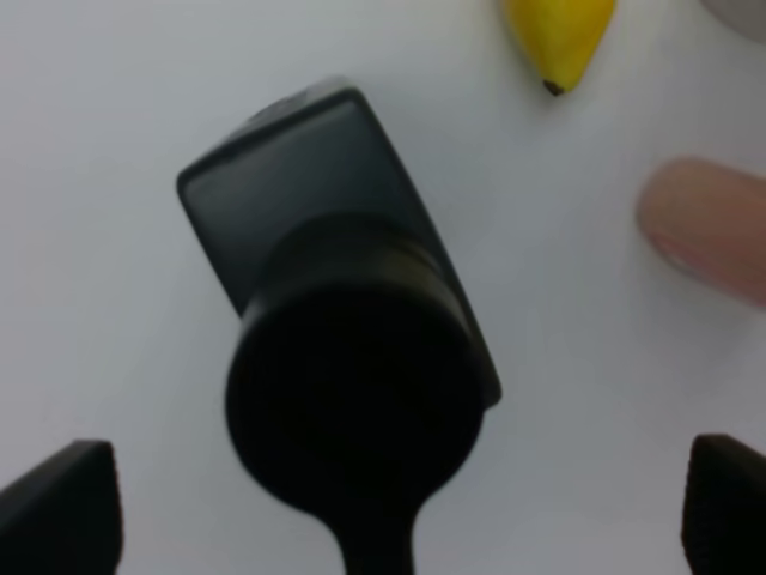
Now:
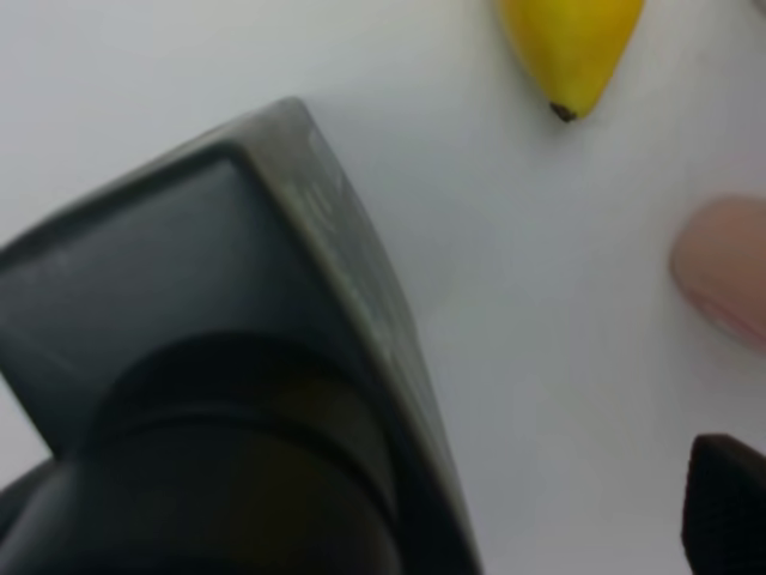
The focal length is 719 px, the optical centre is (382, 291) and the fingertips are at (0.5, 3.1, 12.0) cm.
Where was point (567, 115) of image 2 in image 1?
[557, 90]
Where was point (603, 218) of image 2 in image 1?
[584, 175]
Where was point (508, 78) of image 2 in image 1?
[509, 61]
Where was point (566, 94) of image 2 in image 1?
[556, 72]
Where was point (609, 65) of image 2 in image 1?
[590, 49]
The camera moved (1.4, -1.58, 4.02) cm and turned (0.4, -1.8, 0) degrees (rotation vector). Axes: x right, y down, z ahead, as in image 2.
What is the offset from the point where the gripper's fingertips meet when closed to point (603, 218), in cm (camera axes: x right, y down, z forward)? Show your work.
In image 1: (584, 175)
Lens distortion: small
Corrected for the turn = (584, 175) rotated by (-0.4, 1.8, 0) degrees = (608, 179)
Shift in y = 179 - 218 = -39 px
Pixels from centre = 179 - 291 = -112 px
Depth = (focal length * move down - pixels from centre * move ahead) / shift = (719 * (-1.58) - (-112) * 4.02) / (-39) = (-1136.02 - (-450.24)) / (-39) = -685.78 / (-39) = 17.6 cm
Right of the camera = (x - centre x) * depth / focal length = (603 - 382) * 17.6 / 719 = 5.4 cm
Down from the camera = (y - centre y) * depth / focal length = (218 - 291) * 17.6 / 719 = -1.8 cm
From the fingertips = (right, down, depth) - fingertips = (5.4, -1.8, 17.6) - (0.5, 3.1, 12.0) = (4.9, -4.9, 5.6) cm
Between the fingers? no
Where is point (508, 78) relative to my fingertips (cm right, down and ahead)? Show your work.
In image 1: (509, 61)
Lens distortion: small
Corrected for the turn = (509, 61) rotated by (-0.4, 1.8, 0) degrees = (532, 65)
Shift in x = 532 - 508 = 24 px
Pixels from centre = 532 - 382 = 150 px
Depth = (focal length * move right - pixels from centre * move ahead) / shift = (719 * 1.4 - 150 * 4.02) / 24 = (1006.6 - 603) / 24 = 403.6 / 24 = 16.8 cm
Right of the camera = (x - centre x) * depth / focal length = (508 - 382) * 16.8 / 719 = 2.9 cm
Down from the camera = (y - centre y) * depth / focal length = (78 - 291) * 16.8 / 719 = -5.0 cm
From the fingertips = (right, down, depth) - fingertips = (2.9, -5.0, 16.8) - (0.5, 3.1, 12.0) = (2.4, -8.1, 4.8) cm
Between the fingers? no
